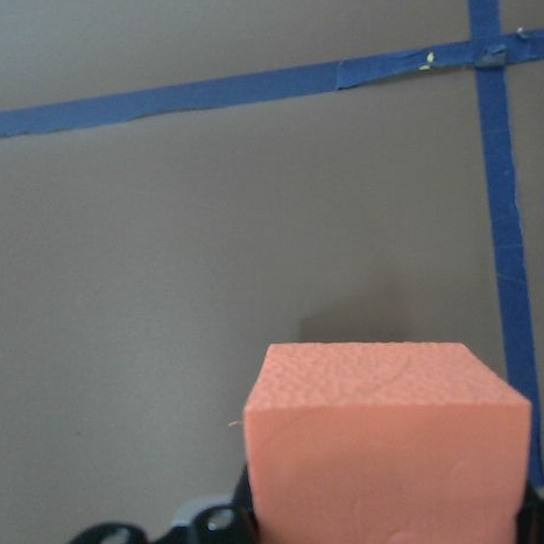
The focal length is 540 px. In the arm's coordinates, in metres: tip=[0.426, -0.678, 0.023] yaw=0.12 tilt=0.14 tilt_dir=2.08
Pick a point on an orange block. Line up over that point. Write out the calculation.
Orange block: at (386, 442)
Going straight down, the gripper lands at: (373, 460)
Offset right in the picture ~ 0.003 m
Offset up in the picture ~ 0.021 m
Picture right, in the arm's axes = (cos(yaw), sin(yaw)) = (cos(0.12), sin(0.12)) = (0.993, 0.120)
Picture up, in the arm's axes = (-sin(yaw), cos(yaw)) = (-0.120, 0.993)
Move = offset right * picture right + offset up * picture up = 0.003 * (0.993, 0.120) + 0.021 * (-0.120, 0.993) = (0.000, 0.021) m
Target = tip + move = (0.426, -0.678) + (0.000, 0.021) = (0.426, -0.657) m
Distance to move = sqrt(0.000**2 + 0.021**2) = 0.021 m
Already lined up (within 0.02 m)? 0.021 >= 0.02, so no
